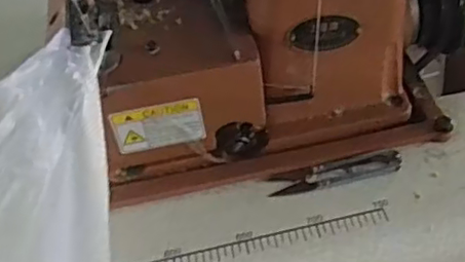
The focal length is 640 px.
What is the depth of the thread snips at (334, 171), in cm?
48.9
